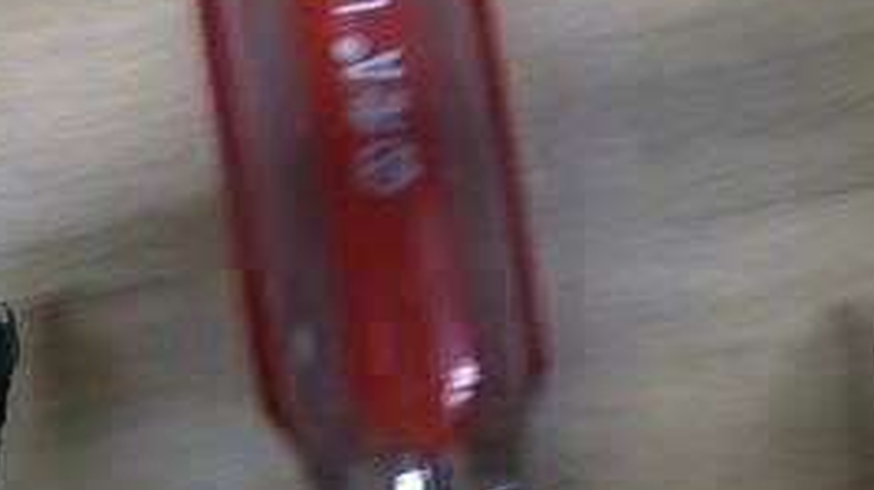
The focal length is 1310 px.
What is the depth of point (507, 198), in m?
0.102
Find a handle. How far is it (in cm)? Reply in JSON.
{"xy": [359, 185], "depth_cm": 9.8}
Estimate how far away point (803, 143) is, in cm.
11.4
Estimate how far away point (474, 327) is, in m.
0.098
